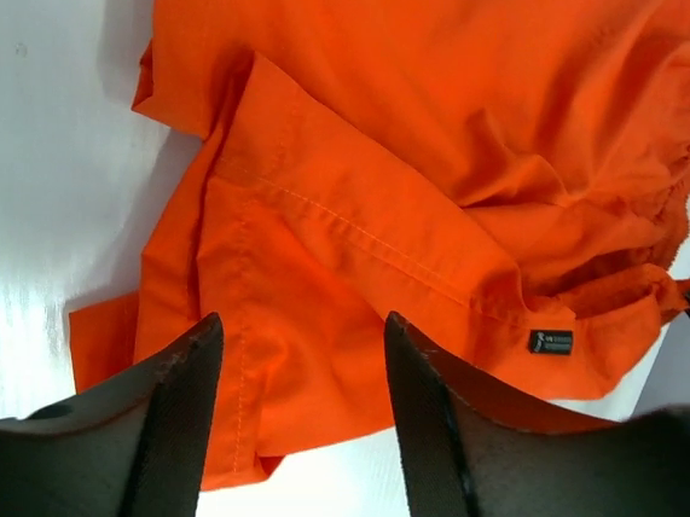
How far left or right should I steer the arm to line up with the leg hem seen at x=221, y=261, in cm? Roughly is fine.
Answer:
3 centimeters left.
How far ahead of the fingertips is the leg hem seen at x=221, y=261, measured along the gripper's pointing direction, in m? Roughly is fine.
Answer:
0.05 meters.
